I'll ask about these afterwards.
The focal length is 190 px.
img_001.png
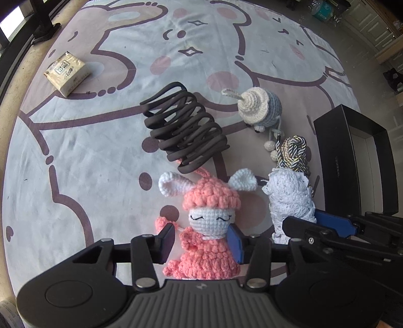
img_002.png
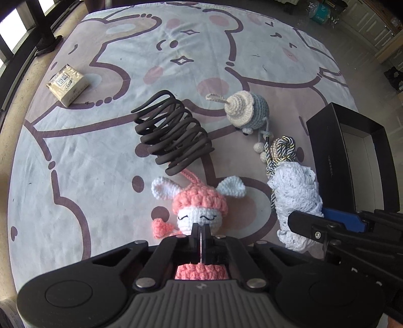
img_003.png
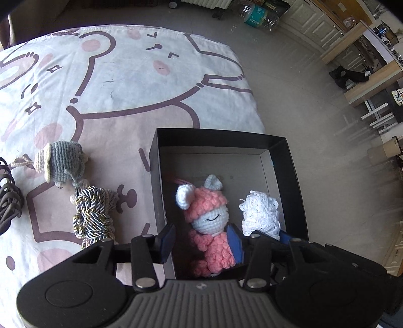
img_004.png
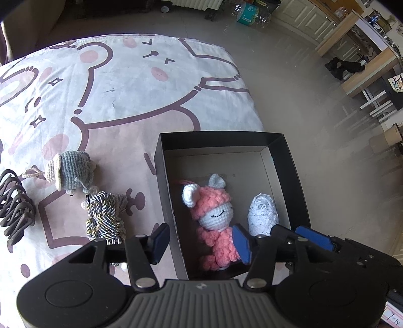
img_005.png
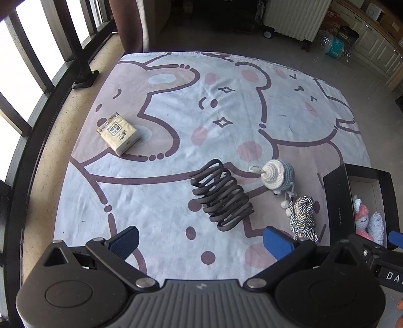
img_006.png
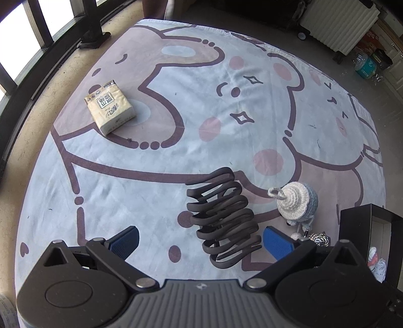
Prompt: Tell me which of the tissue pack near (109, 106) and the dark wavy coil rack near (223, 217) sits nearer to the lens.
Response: It's the dark wavy coil rack.

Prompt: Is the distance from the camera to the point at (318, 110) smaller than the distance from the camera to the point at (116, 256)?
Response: no

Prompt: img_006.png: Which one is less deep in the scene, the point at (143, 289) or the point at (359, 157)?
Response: The point at (143, 289) is the nearer one.

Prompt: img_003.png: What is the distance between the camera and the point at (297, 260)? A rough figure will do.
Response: Close to 0.07m.

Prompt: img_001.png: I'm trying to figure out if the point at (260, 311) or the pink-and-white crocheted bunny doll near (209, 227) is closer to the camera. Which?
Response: The point at (260, 311) is closer to the camera.

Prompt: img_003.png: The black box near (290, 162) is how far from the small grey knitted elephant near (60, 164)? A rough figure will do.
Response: About 0.31m apart.

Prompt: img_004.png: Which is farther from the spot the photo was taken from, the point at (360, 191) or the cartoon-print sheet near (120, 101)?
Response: The point at (360, 191), I'd say.

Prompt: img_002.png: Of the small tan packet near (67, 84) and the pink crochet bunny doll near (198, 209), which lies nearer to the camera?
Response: The pink crochet bunny doll.

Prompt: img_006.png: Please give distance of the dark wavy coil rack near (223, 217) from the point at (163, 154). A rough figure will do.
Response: roughly 0.11m

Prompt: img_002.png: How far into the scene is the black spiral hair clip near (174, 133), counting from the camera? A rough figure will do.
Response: The depth is 0.19m.

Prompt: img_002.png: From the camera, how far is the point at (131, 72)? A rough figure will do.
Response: That's 0.25m.

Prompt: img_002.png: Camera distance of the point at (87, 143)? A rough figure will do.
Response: Approximately 0.22m.

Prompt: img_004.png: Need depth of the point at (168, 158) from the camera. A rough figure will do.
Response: About 0.27m.

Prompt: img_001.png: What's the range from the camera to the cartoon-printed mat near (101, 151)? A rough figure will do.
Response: The cartoon-printed mat near (101, 151) sits about 0.20m away.

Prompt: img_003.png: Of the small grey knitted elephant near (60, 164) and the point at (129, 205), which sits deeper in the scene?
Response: The point at (129, 205) is the more distant one.

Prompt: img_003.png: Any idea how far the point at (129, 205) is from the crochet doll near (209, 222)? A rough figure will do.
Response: That's roughly 0.10m.

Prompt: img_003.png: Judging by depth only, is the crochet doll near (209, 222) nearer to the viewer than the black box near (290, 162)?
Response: yes

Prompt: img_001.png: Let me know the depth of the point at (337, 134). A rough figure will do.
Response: The point at (337, 134) sits about 0.22m away.

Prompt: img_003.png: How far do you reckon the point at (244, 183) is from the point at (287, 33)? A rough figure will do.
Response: Approximately 1.78m.

